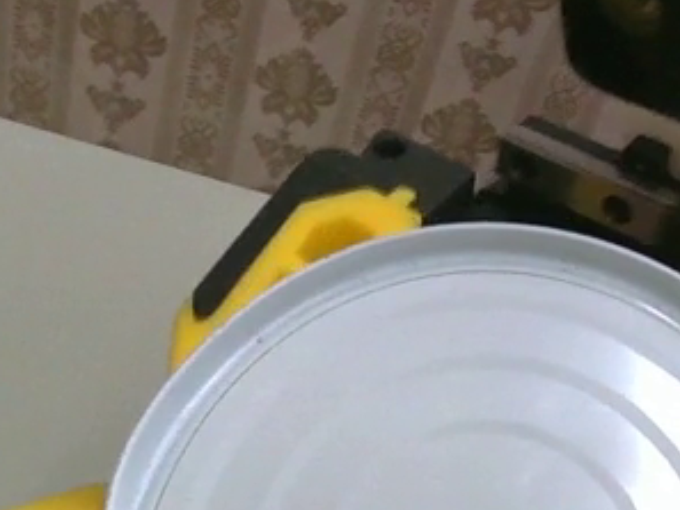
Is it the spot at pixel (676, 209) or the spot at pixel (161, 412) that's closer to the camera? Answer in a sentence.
Between the spot at pixel (676, 209) and the spot at pixel (161, 412), the one more in the foreground is the spot at pixel (161, 412).
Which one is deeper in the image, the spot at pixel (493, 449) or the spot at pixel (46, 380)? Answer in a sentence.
Out of the spot at pixel (46, 380) and the spot at pixel (493, 449), the one further from the camera is the spot at pixel (46, 380).
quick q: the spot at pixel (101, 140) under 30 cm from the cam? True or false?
false
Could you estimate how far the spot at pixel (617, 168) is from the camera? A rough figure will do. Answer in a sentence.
The z-distance from the camera to the spot at pixel (617, 168) is 15 cm.
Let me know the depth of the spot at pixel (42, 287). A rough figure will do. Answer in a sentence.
In camera coordinates, the spot at pixel (42, 287) has a depth of 24 cm.
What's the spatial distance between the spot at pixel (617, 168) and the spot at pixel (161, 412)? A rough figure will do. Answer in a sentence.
The actual distance between the spot at pixel (617, 168) and the spot at pixel (161, 412) is close to 10 cm.
